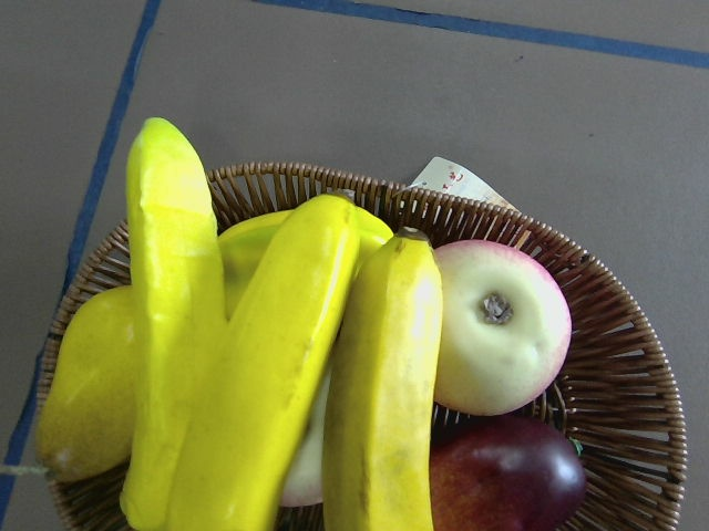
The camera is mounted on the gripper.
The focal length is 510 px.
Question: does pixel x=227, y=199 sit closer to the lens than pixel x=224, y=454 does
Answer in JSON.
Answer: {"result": false}

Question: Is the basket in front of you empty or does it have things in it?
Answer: The basket is filled with fruit.

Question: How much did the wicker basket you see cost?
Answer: I can't tell from the photo how much the basket cost.

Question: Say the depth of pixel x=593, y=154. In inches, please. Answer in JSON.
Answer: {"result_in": 12.1}

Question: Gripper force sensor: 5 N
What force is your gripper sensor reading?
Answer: My gripper force sensor is reading 5 N.

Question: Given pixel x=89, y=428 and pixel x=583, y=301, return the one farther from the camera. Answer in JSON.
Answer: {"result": "pixel x=583, y=301"}

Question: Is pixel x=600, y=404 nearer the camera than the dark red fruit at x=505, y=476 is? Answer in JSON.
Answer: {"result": false}

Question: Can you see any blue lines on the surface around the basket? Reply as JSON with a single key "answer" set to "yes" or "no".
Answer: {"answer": "yes"}

